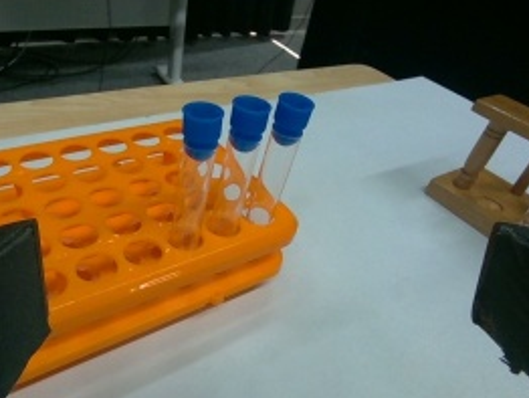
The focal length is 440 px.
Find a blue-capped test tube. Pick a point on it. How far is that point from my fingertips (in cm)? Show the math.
Where the fingertips would meet: at (255, 249), depth ≈ 11.4 cm
Blue-capped test tube: at (200, 114), depth ≈ 17.5 cm
Forward = object depth − fingertip depth = 17.5 − 11.4 = 6.1 cm
Right of the fingertips ≈ -1.6 cm
Down from the fingertips ≈ -5.0 cm
Total distance = √(forward² + right² + down²) = √(6.1² + (-1.6)² + (-5.0)²) = 8.0 cm
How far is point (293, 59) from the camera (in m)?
2.353
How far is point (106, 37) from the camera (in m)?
2.118
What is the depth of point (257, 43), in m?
2.451
